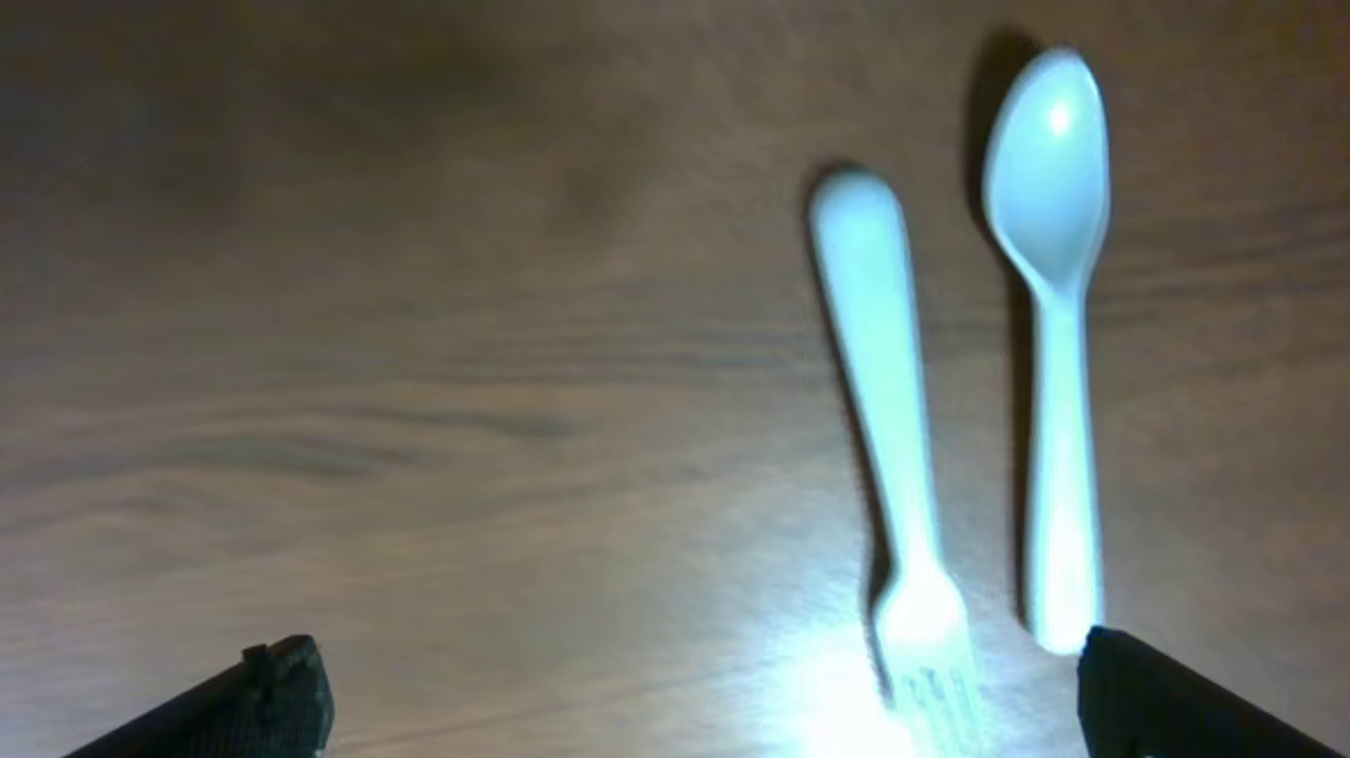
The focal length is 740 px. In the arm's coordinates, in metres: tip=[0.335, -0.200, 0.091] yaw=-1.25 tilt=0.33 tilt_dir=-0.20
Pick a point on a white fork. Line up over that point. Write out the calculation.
White fork: pixel (859, 231)
Where the gripper would land: (620, 486)
Error right in the image ≈ 0.059 m
Error up in the image ≈ 0.066 m
Image right, in the arm's axes = (cos(yaw), sin(yaw)) = (cos(-1.25), sin(-1.25)) = (0.315, -0.949)
Image up, in the arm's axes = (-sin(yaw), cos(yaw)) = (0.949, 0.315)
Move = error right × image right + error up × image up = 0.059 × (0.315, -0.949) + 0.066 × (0.949, 0.315) = (0.081, -0.035) m
New position = tip + move = (0.335, -0.200) + (0.081, -0.035) = (0.416, -0.235) m
Length of the move = √(0.081² + (-0.035)²) = 0.088 m
Lined up already (within 0.02 m)? 0.088 ≥ 0.02, so no
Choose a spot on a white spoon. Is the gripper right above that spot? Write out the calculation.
White spoon: pixel (1046, 169)
Where the gripper would land: (620, 486)
Error right in the image ≈ 0.107 m
Error up in the image ≈ 0.082 m
Image right, in the arm's axes = (cos(yaw), sin(yaw)) = (cos(-1.25), sin(-1.25)) = (0.315, -0.949)
Image up, in the arm's axes = (-sin(yaw), cos(yaw)) = (0.949, 0.315)
Move = error right × image right + error up × image up = 0.107 × (0.315, -0.949) + 0.082 × (0.949, 0.315) = (0.112, -0.076) m
New position = tip + move = (0.335, -0.200) + (0.112, -0.076) = (0.447, -0.276) m
Length of the move = √(0.112² + (-0.076)²) = 0.135 m
Lined up (within 0.02 m)? 0.135 ≥ 0.02, so no
